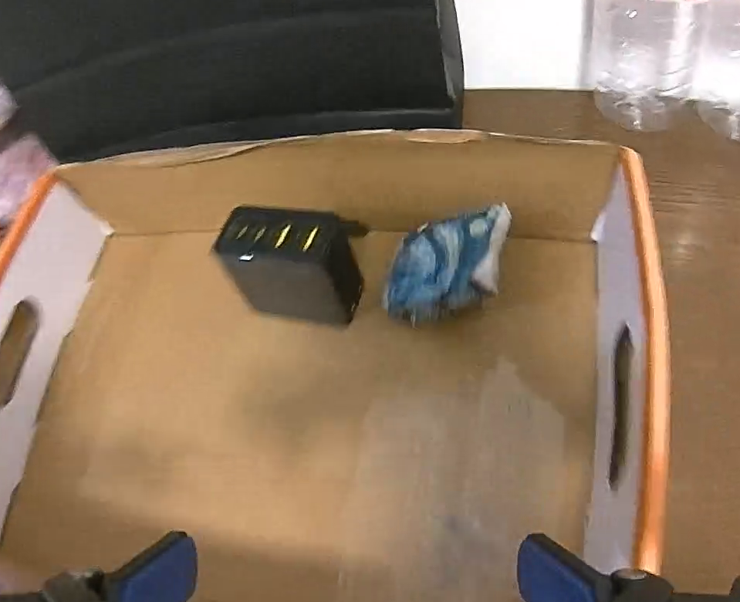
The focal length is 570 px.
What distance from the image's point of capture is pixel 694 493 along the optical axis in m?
0.213

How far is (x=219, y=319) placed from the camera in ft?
1.010

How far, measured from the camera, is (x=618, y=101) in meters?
0.350

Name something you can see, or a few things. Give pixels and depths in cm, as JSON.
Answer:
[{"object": "box", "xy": [641, 249], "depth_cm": 20.5}]

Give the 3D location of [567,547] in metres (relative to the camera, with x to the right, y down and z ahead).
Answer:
(0.084, 0.100, 0.213)

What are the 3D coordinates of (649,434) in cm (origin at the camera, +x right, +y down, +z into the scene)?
(8.9, 3.9, 16.3)

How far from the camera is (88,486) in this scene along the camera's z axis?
0.269m

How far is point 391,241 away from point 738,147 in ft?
0.800

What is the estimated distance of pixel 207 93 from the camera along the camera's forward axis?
285mm

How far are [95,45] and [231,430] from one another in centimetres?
21.6

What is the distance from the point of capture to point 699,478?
0.216 m

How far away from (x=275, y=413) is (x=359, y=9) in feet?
0.634

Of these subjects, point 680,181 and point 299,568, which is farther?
point 680,181

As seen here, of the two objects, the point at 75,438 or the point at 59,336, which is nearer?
the point at 75,438

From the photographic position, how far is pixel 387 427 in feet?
0.841

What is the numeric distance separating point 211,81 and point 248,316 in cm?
12.9

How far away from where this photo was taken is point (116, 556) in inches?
9.62

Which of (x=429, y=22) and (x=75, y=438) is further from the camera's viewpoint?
(x=75, y=438)
